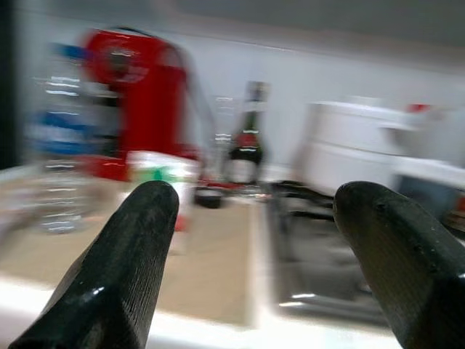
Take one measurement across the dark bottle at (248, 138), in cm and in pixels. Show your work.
True size ≈ 23.3 cm
Edge pixels: (241, 183), (258, 82)
Size in the image = sqrt((258 - 241)^2 + (183 - 82)^2) = 102 px
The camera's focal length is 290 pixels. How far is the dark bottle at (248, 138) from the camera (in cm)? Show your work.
Distance from the camera = focal length * true size / size in the image = 290 * 23.3 / 102 = 66.2 cm
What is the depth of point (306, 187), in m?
0.62
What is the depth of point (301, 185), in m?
0.64
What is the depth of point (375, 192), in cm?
8.3
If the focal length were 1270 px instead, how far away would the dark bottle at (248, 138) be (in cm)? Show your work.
Distance from the camera = focal length * true size / size in the image = 1270 * 23.3 / 102 = 290.1 cm
